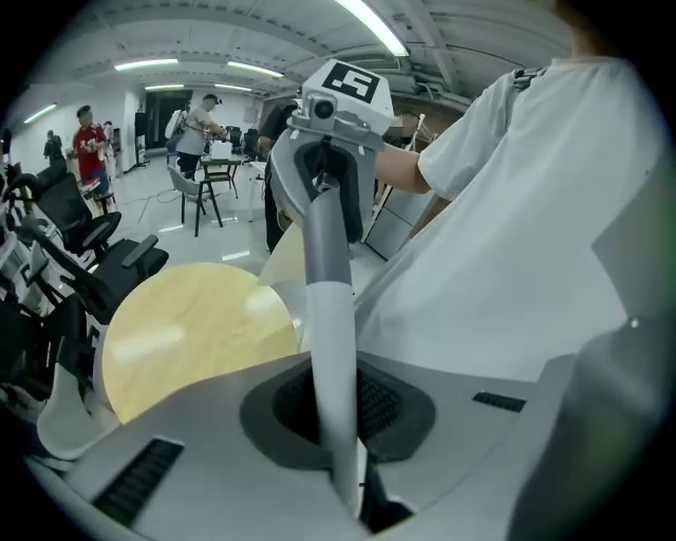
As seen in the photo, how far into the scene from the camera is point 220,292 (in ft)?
1.47

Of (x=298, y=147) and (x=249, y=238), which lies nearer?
(x=298, y=147)

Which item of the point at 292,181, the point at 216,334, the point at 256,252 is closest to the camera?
the point at 292,181

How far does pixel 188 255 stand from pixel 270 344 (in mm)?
1610

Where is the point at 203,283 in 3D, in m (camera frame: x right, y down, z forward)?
(-0.438, 0.044, 0.439)

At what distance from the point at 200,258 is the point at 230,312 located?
4.558ft

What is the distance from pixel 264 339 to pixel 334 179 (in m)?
0.44

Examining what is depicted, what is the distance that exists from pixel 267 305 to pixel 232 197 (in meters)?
2.77

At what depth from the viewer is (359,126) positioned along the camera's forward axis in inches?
4.97

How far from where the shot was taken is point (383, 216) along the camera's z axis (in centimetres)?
228.1

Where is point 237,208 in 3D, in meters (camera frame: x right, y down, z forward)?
(-1.501, -0.944, 2.119)

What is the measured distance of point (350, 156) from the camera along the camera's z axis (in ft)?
0.43

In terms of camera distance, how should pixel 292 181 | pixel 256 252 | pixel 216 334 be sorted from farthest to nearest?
pixel 256 252 → pixel 216 334 → pixel 292 181

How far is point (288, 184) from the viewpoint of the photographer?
10.9 centimetres

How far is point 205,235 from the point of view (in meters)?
1.53

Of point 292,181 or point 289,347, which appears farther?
point 289,347

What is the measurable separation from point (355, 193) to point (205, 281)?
0.56 meters

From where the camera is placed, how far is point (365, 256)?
2.42m

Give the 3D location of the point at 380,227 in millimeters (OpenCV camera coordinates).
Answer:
(699, -661, 2365)

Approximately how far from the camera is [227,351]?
13.56 inches

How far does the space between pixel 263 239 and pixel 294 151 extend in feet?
6.40

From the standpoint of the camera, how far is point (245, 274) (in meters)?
0.53
